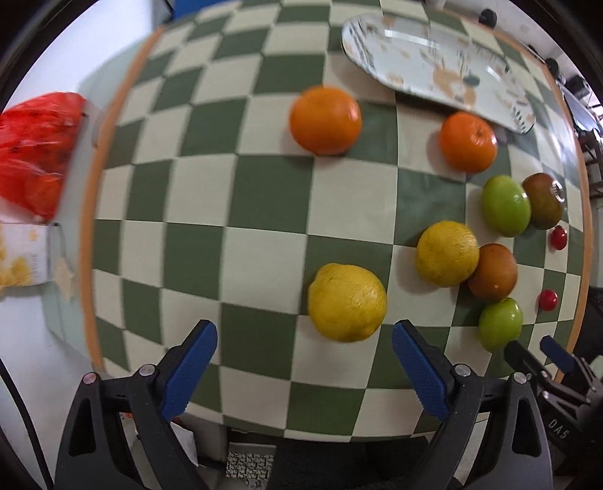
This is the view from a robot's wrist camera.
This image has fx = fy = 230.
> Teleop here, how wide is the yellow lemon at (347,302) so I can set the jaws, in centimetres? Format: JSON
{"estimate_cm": 6}
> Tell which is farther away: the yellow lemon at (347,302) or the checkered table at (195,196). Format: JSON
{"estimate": "checkered table"}
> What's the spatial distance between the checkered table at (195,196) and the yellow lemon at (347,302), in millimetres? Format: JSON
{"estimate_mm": 172}
